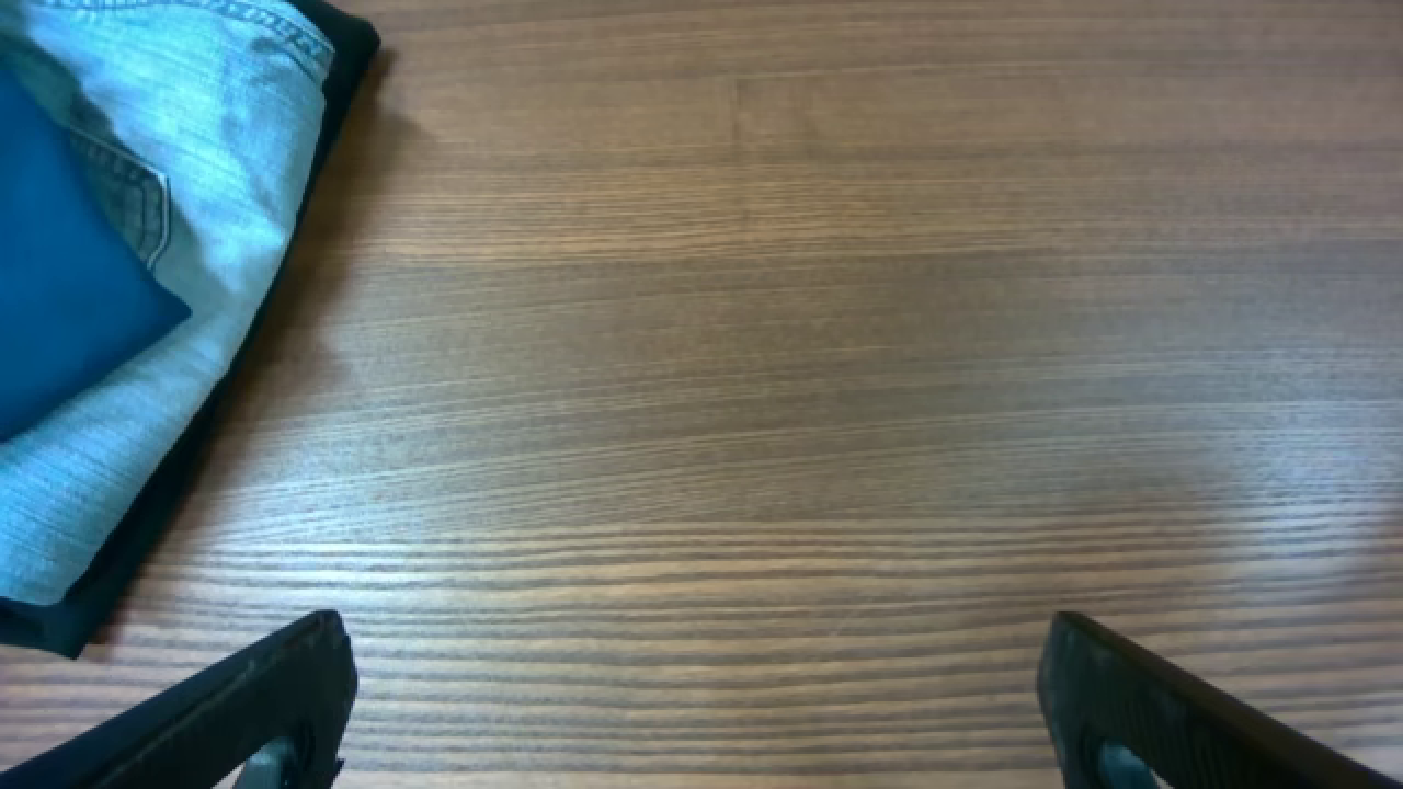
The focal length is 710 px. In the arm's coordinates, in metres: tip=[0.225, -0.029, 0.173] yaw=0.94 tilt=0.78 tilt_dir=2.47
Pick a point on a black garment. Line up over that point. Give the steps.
Black garment: at (51, 627)
Spot straight below the gripper: (679, 639)
Offset right in the image ~ -0.218 m
Offset up in the image ~ 0.002 m
Image right, in the arm's axes = (cos(yaw), sin(yaw)) = (cos(0.94), sin(0.94)) = (0.590, 0.808)
Image up, in the arm's axes = (-sin(yaw), cos(yaw)) = (-0.808, 0.590)
Move = offset right * image right + offset up * image up = -0.218 * (0.590, 0.808) + 0.002 * (-0.808, 0.590) = (-0.130, -0.175) m
New position = tip + move = (0.225, -0.029) + (-0.130, -0.175) = (0.095, -0.204) m
Distance to move = sqrt((-0.130)**2 + (-0.175)**2) = 0.218 m
Lined up already (within 0.02 m)? 0.218 >= 0.02, so no
